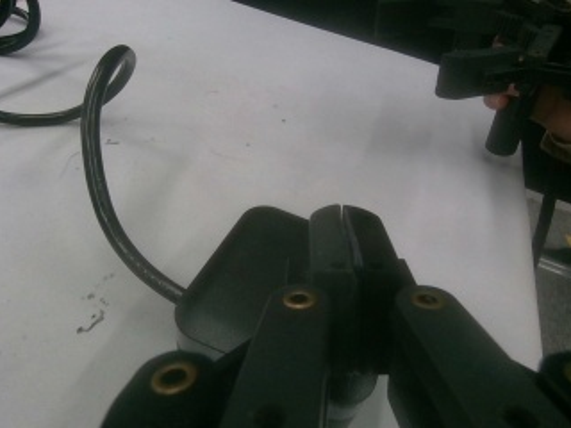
**What's the range from the camera to point (464, 131)? Use inches.**
13.6 inches or so.

**Give me the range from the camera to point (368, 370). Use inches.**
3.1 inches or so.

**What's the camera depth reading for the black power adapter at (238, 275)? Use inches.**
Looks like 4.7 inches.

**what is distance of point (81, 295) to the camera
Use inches.**
Depth: 6.8 inches.

**Calculate the distance from point (407, 27) to the black power adapter at (238, 275). Use inches.**
Roughly 9.0 inches.

**Now determine: point (407, 27) or point (293, 66), which is farther from the camera?**
Farther: point (293, 66)

